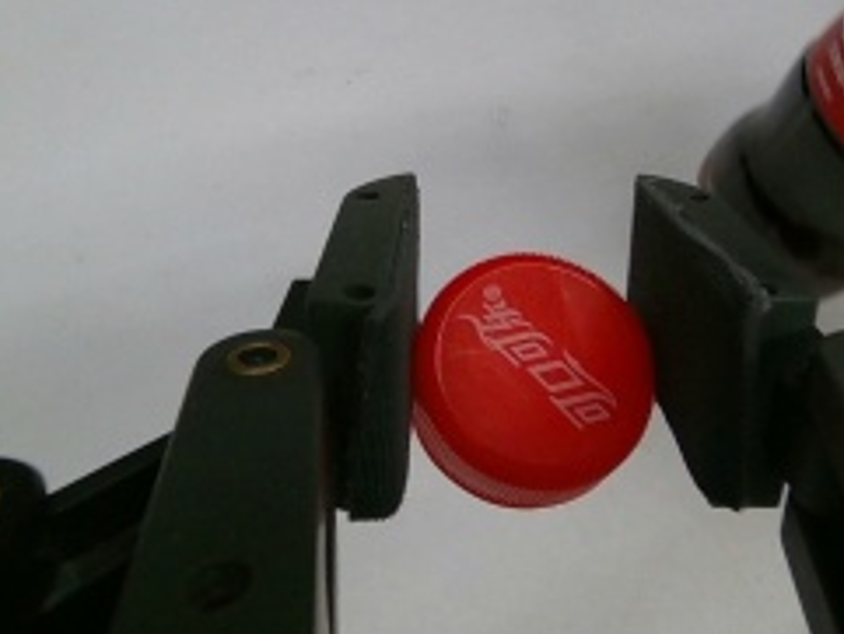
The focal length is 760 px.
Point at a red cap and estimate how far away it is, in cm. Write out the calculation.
Position in the image: (530, 341)
Edge pixels: (534, 257), (534, 506)
Apparent span = 506 - 257 = 249 px
Actual span ≈ 2.9 cm
Distance = focal length × actual span / apparent span = 760 × 2.9 / 249 = 8.9 cm
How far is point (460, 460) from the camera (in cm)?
8.5
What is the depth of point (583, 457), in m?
0.084
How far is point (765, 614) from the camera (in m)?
0.251
